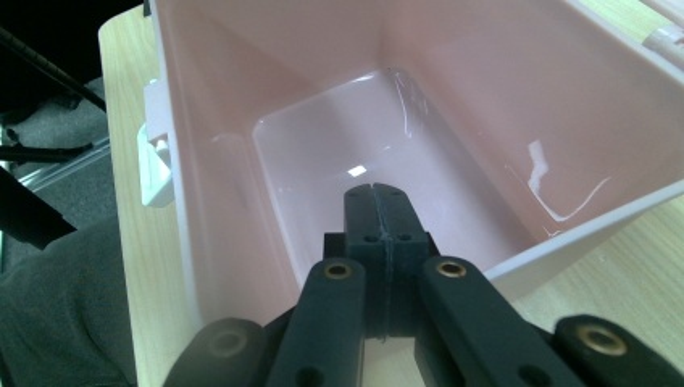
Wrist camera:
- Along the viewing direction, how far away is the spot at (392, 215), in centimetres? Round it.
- About 9 cm
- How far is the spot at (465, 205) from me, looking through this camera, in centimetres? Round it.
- About 23 cm
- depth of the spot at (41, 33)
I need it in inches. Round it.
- About 43 in
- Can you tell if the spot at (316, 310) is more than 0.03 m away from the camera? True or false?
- True
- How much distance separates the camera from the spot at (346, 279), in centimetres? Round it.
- About 7 cm
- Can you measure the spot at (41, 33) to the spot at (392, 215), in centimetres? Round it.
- About 149 cm
